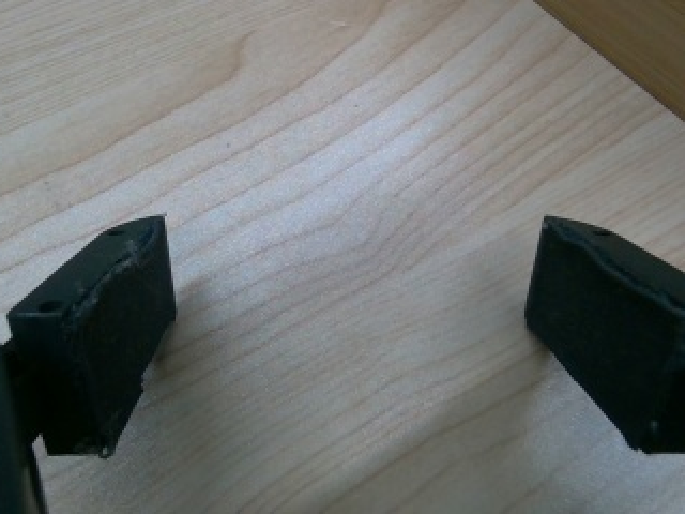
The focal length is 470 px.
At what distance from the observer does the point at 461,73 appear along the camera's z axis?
0.131 m

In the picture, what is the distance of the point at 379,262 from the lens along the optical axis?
106mm

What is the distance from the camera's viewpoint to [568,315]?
8.4cm

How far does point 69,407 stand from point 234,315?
0.132 ft

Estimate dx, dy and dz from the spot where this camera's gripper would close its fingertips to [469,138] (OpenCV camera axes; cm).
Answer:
(2.9, -3.3, 0.9)

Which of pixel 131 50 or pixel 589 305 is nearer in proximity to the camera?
pixel 589 305

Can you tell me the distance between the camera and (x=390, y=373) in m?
0.096

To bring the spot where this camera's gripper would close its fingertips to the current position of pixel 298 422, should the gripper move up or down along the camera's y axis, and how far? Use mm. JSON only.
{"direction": "down", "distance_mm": 30}

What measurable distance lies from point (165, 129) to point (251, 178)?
0.028 m

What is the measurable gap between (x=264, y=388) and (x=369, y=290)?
1.20 inches

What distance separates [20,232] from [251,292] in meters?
0.057

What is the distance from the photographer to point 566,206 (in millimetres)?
114

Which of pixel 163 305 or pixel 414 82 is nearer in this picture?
pixel 163 305

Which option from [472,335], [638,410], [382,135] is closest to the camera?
[638,410]

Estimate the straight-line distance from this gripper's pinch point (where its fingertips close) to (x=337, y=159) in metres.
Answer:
0.027

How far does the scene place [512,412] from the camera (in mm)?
94

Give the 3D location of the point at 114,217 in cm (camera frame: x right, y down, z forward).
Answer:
(-5.4, -0.9, 10.7)

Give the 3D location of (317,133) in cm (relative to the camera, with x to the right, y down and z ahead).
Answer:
(-0.7, -3.2, 12.0)

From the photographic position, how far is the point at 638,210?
0.376ft

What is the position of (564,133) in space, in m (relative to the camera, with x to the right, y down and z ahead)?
(0.057, -0.032, 0.123)

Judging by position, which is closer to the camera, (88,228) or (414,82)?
(88,228)

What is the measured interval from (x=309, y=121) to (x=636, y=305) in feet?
0.278

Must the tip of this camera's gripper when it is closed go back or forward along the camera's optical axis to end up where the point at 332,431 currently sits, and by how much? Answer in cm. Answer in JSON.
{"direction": "back", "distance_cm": 2.1}

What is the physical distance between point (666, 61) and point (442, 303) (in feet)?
0.290

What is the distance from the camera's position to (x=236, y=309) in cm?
10.0

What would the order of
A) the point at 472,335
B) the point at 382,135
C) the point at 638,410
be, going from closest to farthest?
the point at 638,410 → the point at 472,335 → the point at 382,135

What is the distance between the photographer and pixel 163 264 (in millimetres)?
85
